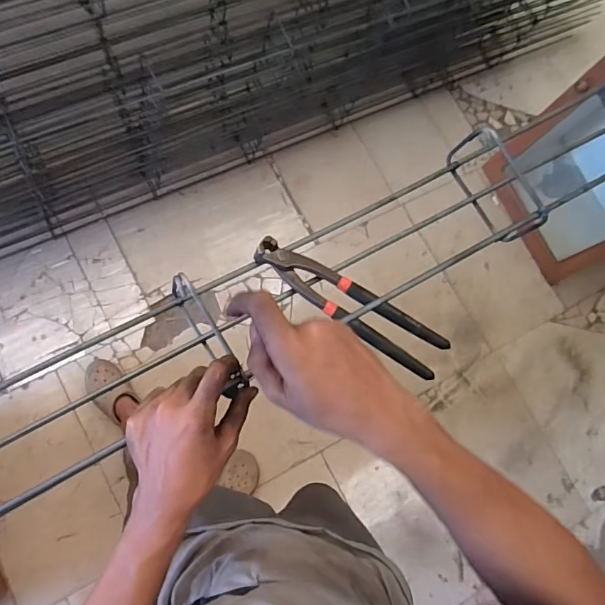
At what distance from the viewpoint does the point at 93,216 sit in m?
1.49

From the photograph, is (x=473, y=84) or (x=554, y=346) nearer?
(x=554, y=346)

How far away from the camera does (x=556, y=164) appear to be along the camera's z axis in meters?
1.95

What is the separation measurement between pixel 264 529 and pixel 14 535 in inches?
43.59

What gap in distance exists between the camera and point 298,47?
60.63 inches

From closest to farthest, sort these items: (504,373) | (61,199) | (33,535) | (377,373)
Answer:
(377,373) → (33,535) → (61,199) → (504,373)

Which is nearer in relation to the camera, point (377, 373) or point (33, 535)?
point (377, 373)

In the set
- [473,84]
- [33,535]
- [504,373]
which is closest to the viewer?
[33,535]

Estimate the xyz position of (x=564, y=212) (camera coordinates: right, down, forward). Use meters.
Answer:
(0.965, -0.326, 1.992)

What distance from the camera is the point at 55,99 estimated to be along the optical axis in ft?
4.03

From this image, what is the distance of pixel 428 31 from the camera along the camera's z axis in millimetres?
1753

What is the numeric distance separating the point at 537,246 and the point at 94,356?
1593mm

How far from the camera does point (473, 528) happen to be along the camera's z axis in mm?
344

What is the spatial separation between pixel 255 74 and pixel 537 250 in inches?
45.94

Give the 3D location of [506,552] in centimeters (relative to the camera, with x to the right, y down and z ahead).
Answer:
(13.9, 17.6, 34.2)

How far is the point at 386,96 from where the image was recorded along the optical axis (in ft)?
6.21

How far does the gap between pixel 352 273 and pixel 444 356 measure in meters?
0.42

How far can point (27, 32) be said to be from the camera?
106.6cm

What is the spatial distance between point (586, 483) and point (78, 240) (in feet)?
6.29

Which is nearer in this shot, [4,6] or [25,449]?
[4,6]

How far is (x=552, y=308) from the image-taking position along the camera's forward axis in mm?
1861

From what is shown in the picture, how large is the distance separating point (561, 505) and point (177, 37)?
1.93 metres

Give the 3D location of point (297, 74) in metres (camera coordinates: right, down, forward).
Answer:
(-0.034, -0.726, 1.594)
